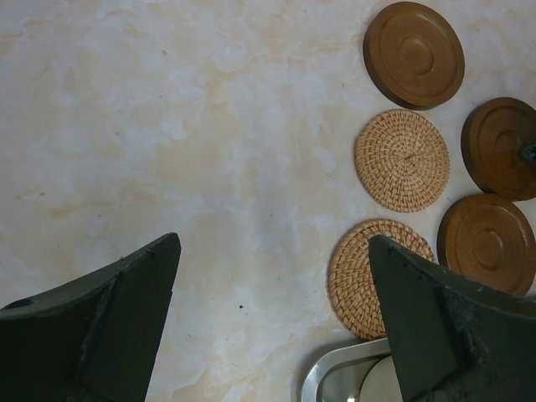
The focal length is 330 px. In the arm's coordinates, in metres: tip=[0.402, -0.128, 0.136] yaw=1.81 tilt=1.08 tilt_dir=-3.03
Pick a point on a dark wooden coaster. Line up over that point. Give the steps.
Dark wooden coaster: at (499, 127)
Spot straight below the gripper: (243, 253)
Error right in the picture: about 0.258 m
Error up in the picture: about 0.126 m
Picture right, in the arm's axes = (cos(yaw), sin(yaw)) = (cos(1.81), sin(1.81)) = (-0.237, 0.972)
Picture up, in the arm's axes = (-sin(yaw), cos(yaw)) = (-0.972, -0.237)
Move = error right * picture right + error up * picture up = 0.258 * (-0.237, 0.972) + 0.126 * (-0.972, -0.237) = (-0.184, 0.221) m
Target = tip + move = (0.402, -0.128) + (-0.184, 0.221) = (0.218, 0.093) m
Length of the move = sqrt((-0.184)^2 + 0.221^2) = 0.288 m
Lined up to begin with (within 0.02 m)? 0.288 >= 0.02, so no
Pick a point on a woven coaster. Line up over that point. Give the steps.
Woven coaster: at (400, 152)
Spot straight below the gripper: (243, 253)
Error right in the picture: about 0.144 m
Error up in the picture: about 0.093 m
Picture right, in the arm's axes = (cos(yaw), sin(yaw)) = (cos(1.81), sin(1.81)) = (-0.237, 0.972)
Picture up, in the arm's axes = (-sin(yaw), cos(yaw)) = (-0.972, -0.237)
Move = error right * picture right + error up * picture up = 0.144 * (-0.237, 0.972) + 0.093 * (-0.972, -0.237) = (-0.125, 0.118) m
Target = tip + move = (0.402, -0.128) + (-0.125, 0.118) = (0.277, -0.010) m
Length of the move = sqrt((-0.125)^2 + 0.118^2) = 0.172 m
Lined up to begin with (within 0.02 m)? 0.172 >= 0.02, so no
